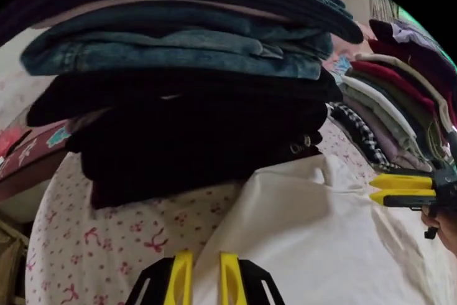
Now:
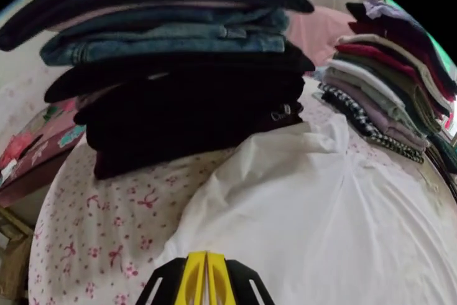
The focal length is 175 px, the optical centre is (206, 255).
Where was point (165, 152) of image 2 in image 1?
[173, 184]
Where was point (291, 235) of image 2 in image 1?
[302, 289]
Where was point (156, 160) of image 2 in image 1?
[163, 192]
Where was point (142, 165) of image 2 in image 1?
[146, 197]
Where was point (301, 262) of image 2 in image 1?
out of view
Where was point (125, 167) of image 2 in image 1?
[127, 199]
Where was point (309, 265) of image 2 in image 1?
out of view
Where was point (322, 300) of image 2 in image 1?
out of view
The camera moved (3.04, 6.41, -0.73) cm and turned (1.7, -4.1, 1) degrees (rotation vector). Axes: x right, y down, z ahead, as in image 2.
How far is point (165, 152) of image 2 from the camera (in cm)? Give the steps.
In image 1: (173, 184)
Lens distortion: too large to triangulate
Depth by eye ≈ 22.2 cm
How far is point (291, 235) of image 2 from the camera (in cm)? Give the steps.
In image 1: (302, 289)
Lens distortion: too large to triangulate
Depth by eye ≈ 18.0 cm
